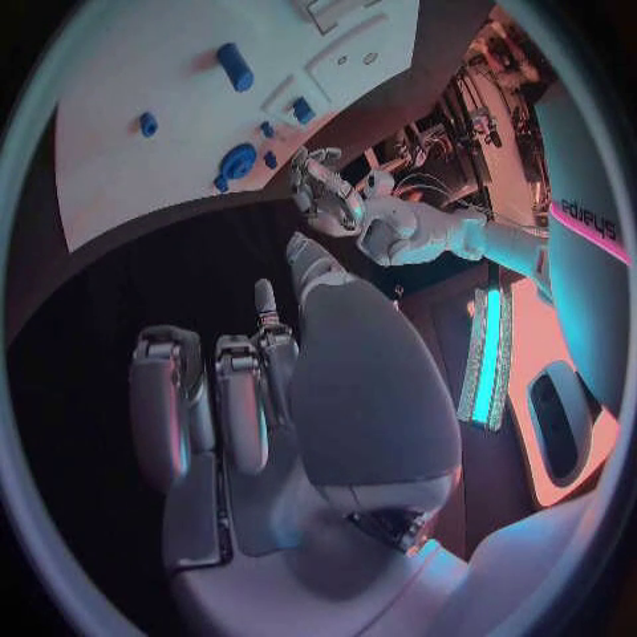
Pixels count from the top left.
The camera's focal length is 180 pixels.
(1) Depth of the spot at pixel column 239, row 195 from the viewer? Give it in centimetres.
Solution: ~35.4 cm
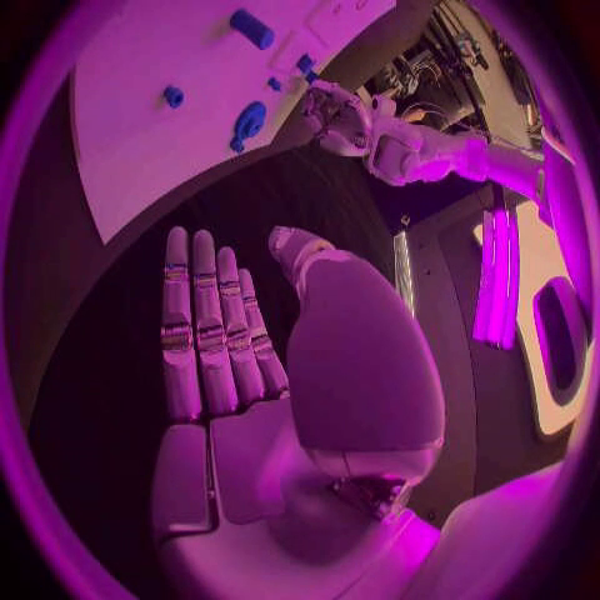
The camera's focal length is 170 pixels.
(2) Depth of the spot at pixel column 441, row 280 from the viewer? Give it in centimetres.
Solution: ~139.5 cm
